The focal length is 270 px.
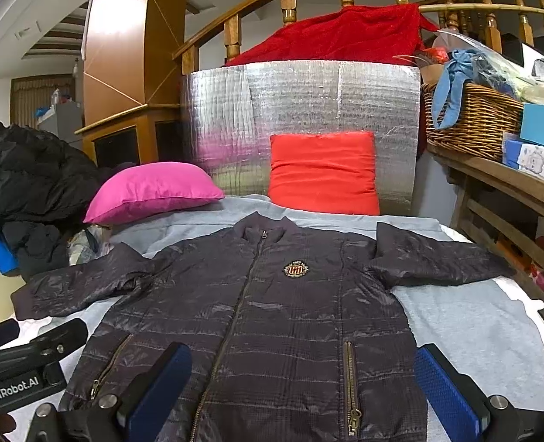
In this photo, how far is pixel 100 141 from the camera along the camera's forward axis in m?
0.999

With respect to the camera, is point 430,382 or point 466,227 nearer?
point 430,382

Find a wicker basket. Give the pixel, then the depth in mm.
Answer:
(470,118), 571 mm

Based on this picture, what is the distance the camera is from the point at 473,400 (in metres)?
0.052

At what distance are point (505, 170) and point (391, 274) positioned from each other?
42.5 centimetres

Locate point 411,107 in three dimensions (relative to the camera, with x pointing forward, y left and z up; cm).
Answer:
(90.9, -53.4, 48.1)

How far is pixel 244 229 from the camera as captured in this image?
695 millimetres

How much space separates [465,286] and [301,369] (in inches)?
15.50

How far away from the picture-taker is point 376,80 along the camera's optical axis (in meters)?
0.912

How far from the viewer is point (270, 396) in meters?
0.250

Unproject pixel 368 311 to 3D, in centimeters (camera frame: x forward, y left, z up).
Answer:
(37.4, -14.7, -13.6)

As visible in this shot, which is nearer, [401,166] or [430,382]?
[430,382]

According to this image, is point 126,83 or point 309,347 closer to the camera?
point 309,347

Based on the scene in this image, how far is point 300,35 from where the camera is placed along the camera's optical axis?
3.036 feet

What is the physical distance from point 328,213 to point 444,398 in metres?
0.782

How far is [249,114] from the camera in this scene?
1076 millimetres

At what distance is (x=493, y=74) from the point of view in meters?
0.451

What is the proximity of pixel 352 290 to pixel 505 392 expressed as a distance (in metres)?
0.302
